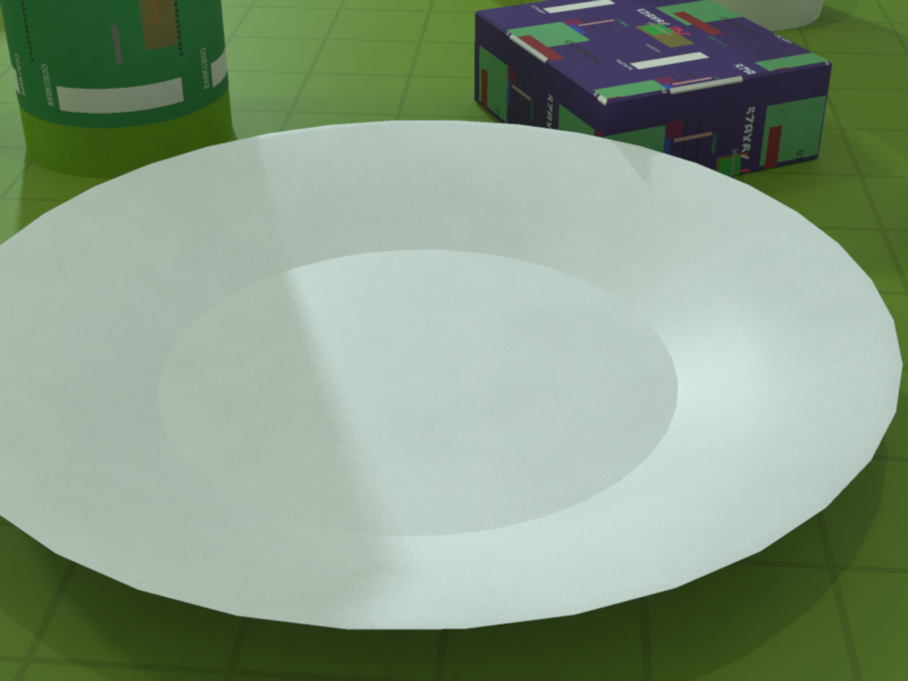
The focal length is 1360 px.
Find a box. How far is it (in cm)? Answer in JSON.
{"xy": [654, 79], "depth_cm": 36.0}
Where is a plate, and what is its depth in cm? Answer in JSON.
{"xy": [429, 374], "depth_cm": 28.5}
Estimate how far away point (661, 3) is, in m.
0.41
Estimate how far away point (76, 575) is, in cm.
23.7
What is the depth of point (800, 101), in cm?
37.3
